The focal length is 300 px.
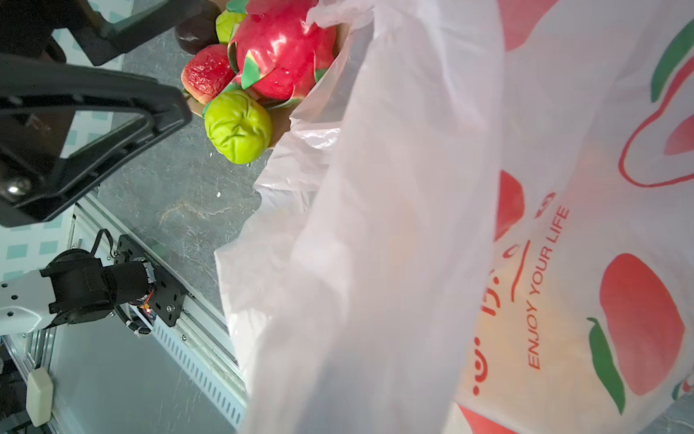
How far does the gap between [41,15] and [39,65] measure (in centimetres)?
9.0

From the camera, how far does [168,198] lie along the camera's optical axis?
0.51m

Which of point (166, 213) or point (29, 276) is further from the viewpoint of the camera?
point (166, 213)

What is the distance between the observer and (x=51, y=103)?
3.64 inches

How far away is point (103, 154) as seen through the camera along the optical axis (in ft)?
0.37

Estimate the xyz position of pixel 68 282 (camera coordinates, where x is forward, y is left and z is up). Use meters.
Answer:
(0.397, 0.371, -0.081)

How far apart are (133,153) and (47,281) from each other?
1.335 feet

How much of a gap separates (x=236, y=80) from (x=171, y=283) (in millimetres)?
352

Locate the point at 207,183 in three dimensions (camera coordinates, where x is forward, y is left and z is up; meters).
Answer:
(0.459, 0.216, 0.049)

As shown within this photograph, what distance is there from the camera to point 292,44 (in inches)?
10.37

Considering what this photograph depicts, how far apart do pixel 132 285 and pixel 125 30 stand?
1.438 feet

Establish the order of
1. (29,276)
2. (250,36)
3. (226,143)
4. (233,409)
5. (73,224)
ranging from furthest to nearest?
(73,224) → (233,409) → (29,276) → (226,143) → (250,36)

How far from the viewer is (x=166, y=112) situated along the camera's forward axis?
0.11 meters

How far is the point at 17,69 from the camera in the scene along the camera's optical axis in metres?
0.09

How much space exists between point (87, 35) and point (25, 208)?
100 millimetres

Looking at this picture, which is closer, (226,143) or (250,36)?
(250,36)

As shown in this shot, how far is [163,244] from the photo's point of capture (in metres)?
0.52

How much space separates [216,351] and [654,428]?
1.591 ft

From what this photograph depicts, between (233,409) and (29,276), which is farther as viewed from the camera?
(233,409)

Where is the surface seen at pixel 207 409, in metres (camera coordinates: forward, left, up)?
(0.488, 0.219, -0.278)

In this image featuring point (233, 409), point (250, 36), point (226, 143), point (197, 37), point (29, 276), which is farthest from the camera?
point (233, 409)

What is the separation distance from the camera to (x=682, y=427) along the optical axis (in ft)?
0.81

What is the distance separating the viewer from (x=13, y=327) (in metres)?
0.35
